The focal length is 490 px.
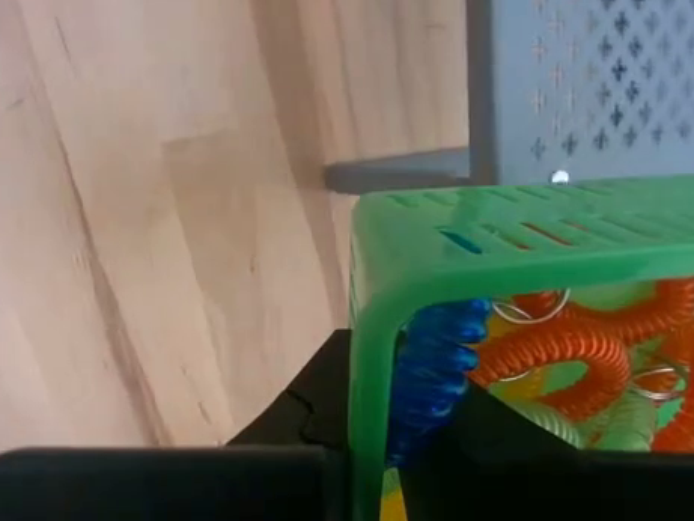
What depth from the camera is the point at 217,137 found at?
0.273 meters

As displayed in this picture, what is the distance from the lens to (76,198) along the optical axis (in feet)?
0.812

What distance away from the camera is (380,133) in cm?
31.7

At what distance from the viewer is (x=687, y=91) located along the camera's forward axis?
0.201m

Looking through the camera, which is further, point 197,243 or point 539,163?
point 197,243

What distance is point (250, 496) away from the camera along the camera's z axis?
3.3 centimetres

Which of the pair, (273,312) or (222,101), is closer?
(222,101)

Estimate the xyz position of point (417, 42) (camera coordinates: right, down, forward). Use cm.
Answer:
(4.5, -13.9, 31.6)

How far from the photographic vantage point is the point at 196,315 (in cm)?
28.8

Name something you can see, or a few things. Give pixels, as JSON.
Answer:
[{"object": "green tray", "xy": [578, 232]}]

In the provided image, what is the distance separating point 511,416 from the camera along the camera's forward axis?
0.068 metres

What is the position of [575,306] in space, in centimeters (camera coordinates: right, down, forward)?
(6.1, 1.2, 13.3)

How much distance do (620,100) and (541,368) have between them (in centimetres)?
11.3

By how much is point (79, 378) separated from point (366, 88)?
0.241 meters

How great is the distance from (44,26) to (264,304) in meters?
0.185

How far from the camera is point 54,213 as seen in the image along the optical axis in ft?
0.803

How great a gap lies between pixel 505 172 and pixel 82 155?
0.205 meters

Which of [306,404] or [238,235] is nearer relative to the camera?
[306,404]
